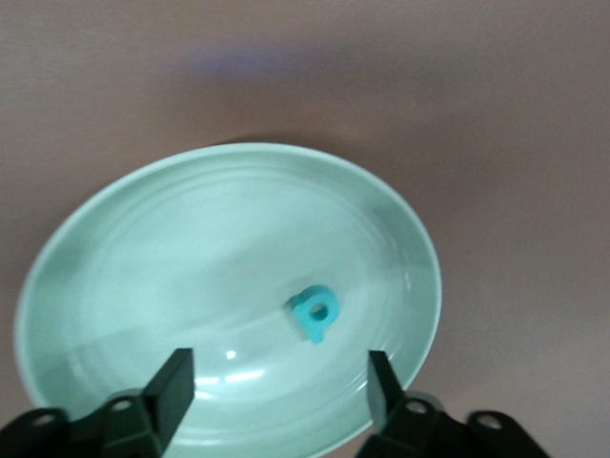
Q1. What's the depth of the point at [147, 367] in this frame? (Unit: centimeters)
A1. 19.3 centimetres

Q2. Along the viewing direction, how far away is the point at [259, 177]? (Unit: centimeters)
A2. 16.4 centimetres

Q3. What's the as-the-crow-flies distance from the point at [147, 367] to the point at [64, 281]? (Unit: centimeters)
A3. 6.6 centimetres

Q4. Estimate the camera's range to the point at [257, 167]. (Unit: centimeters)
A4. 16.0 centimetres

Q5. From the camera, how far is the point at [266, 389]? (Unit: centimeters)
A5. 22.0 centimetres

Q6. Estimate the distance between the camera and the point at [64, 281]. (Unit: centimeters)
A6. 15.5 centimetres

